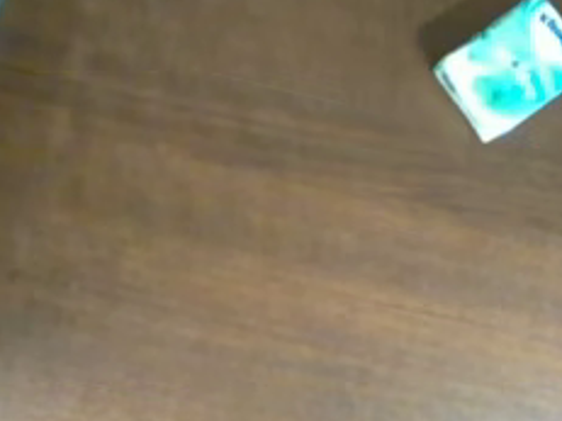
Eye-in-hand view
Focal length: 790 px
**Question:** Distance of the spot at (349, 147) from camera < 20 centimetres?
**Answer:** no

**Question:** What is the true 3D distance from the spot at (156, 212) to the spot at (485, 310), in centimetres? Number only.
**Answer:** 19.8

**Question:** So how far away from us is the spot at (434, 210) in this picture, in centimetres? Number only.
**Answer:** 46.0

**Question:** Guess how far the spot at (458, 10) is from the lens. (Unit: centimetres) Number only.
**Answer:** 46.7

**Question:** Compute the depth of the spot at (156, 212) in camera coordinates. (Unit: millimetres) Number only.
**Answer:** 453

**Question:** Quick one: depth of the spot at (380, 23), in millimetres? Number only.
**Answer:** 465

